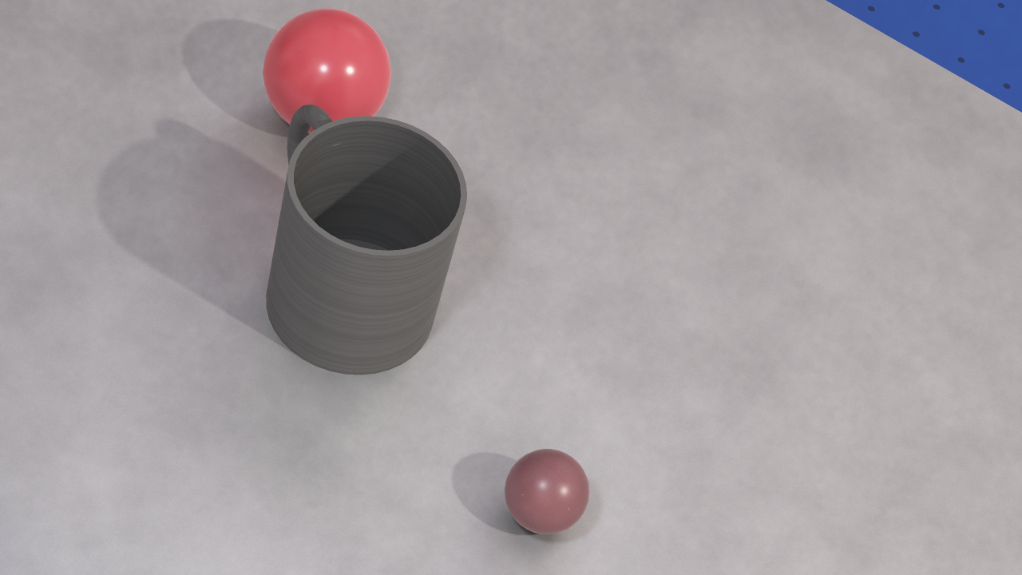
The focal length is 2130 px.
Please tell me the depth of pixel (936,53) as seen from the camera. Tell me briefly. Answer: About 92.9 inches.
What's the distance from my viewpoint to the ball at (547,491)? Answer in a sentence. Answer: I'd estimate 38.5 inches.
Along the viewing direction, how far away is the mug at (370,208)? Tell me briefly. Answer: 42.0 inches or so.
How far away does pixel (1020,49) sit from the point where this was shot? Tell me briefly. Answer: Depth: 94.1 inches.
